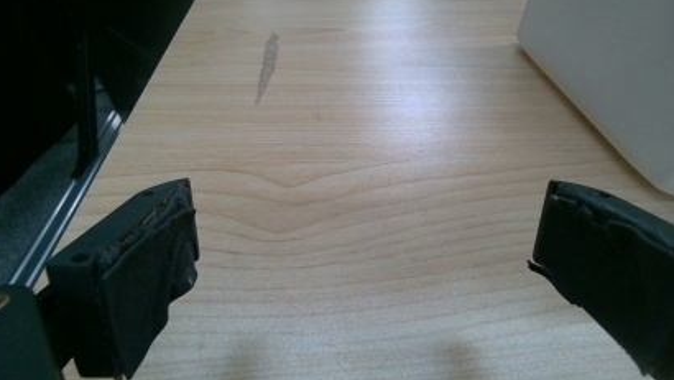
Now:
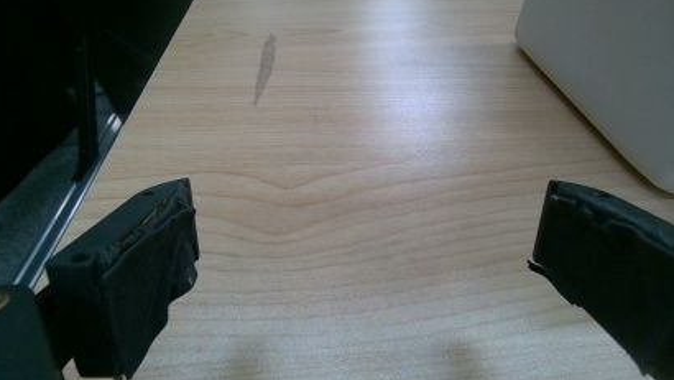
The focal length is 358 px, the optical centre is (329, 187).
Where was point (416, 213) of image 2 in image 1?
[418, 212]
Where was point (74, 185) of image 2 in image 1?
[74, 181]
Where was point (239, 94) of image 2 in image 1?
[241, 92]
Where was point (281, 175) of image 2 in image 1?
[284, 173]
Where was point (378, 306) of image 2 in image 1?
[380, 305]
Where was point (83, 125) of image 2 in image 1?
[82, 122]
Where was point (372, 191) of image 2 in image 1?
[374, 190]
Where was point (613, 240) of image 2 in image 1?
on the gripper
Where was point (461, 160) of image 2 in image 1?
[462, 160]
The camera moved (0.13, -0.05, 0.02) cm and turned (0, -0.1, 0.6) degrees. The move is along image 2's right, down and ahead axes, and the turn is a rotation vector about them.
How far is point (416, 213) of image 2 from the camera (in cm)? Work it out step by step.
In image 1: (418, 212)
Lens distortion: small
Corrected for the turn = (418, 212) rotated by (0, 0.1, -0.6) degrees = (419, 211)
Shift in x = 419 - 416 = 3 px, too small to triangulate
Depth by eye ≈ 15.0 cm
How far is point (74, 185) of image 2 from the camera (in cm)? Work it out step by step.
In image 1: (74, 181)
Lens distortion: small
Corrected for the turn = (74, 181) rotated by (0, 0.1, -0.6) degrees = (75, 184)
Shift in x = 75 - 74 = 1 px, too small to triangulate
Depth by eye ≈ 92.3 cm
